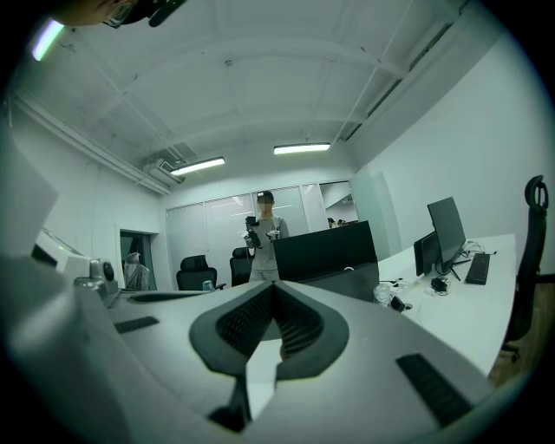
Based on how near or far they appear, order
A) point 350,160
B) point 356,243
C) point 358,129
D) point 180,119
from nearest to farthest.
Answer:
point 356,243, point 180,119, point 358,129, point 350,160

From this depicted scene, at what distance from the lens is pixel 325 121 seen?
260.9 cm

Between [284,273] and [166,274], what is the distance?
11.830ft

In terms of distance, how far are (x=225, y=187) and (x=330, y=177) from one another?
8.514 ft

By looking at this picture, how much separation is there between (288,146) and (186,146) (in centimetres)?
243.0

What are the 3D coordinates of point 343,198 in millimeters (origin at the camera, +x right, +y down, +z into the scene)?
(1652, -491, 3017)

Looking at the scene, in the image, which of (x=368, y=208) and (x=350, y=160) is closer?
(x=368, y=208)

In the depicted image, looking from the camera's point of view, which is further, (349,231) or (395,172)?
(395,172)

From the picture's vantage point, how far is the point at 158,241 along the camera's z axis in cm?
271.2

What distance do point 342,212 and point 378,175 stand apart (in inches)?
46.24

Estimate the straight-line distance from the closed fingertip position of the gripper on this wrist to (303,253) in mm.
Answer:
620

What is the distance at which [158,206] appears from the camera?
2.861 m

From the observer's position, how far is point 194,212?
9.406 ft

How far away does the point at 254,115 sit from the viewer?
2158mm

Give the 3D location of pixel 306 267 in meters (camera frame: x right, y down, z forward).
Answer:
(0.161, 0.271, 0.679)

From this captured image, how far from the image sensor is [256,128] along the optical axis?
2.644 metres

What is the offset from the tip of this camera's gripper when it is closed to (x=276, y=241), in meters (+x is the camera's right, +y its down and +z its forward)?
(0.002, 0.074, 0.591)

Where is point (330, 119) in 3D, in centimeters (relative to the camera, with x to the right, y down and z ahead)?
(115.3, -212.0, 230.3)

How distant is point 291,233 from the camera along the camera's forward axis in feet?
9.147

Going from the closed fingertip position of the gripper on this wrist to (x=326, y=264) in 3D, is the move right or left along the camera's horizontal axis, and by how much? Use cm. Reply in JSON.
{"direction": "right", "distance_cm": 28.3}

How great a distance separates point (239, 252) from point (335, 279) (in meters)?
1.809

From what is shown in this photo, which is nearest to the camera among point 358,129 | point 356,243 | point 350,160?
point 356,243

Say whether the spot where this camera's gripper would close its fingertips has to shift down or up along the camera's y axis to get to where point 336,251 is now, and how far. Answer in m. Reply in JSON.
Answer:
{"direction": "down", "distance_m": 0.140}

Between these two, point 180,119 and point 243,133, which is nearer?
point 180,119

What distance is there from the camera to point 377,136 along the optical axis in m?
2.243

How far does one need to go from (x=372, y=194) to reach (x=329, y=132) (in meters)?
1.961

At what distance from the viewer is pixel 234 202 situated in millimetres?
2930
